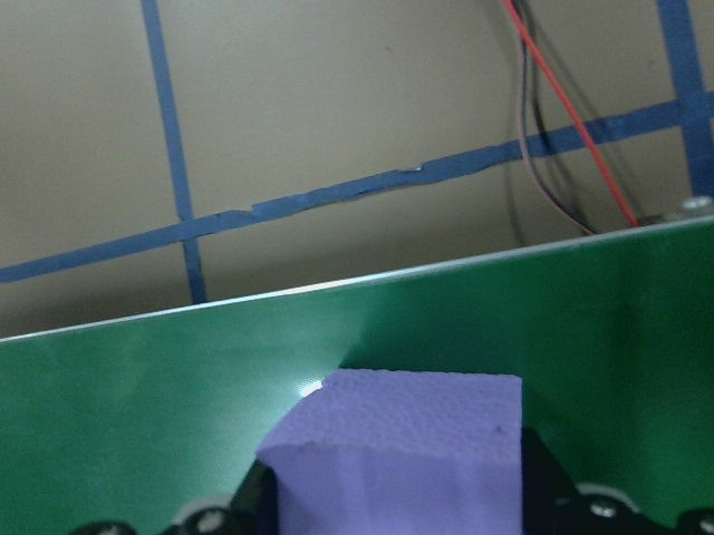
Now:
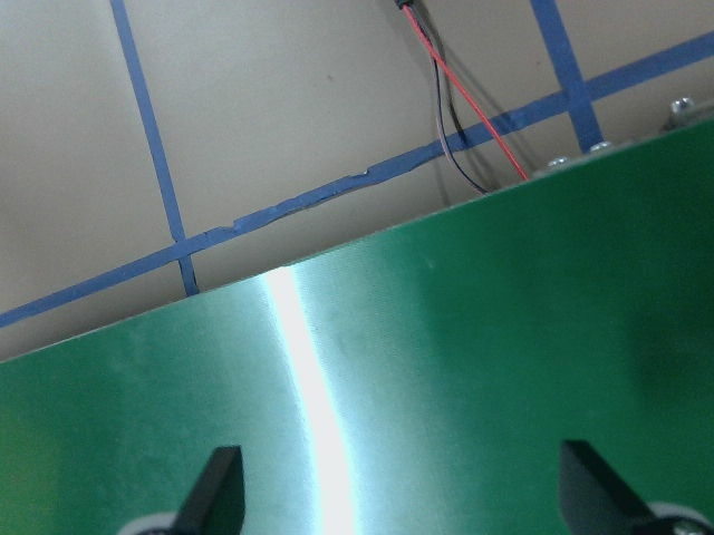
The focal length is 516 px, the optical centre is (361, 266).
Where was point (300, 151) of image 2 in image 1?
[342, 132]
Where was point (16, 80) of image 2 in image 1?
out of view
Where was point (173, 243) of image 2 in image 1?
[178, 222]
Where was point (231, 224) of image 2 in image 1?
[249, 209]
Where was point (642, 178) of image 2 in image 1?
out of view
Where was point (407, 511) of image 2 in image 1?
out of view
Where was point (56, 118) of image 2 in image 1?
[51, 58]
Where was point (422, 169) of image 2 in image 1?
[489, 173]
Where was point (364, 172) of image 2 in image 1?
[417, 168]
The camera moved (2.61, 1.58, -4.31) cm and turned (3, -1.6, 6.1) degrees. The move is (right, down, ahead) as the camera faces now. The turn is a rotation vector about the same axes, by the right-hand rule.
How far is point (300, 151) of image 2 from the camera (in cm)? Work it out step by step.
Match in image 1: (342, 132)
Lens distortion: small
With the camera's turn undone = (342, 132) rotated by (-3, 1.6, -6.1) degrees = (344, 163)
Shift in x = 344 - 300 = 44 px
Pixels from centre = 344 - 361 = -17 px
Depth = (focal length * move right - pixels from centre * move ahead) / shift = (516 * 2.61 - (-17) * (-4.31)) / 44 = (1346.76 - 73.27) / 44 = 1273.49 / 44 = 28.9 cm
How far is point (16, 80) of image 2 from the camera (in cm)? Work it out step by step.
Match in image 1: out of view, so can't triangulate
Depth: about 38.2 cm
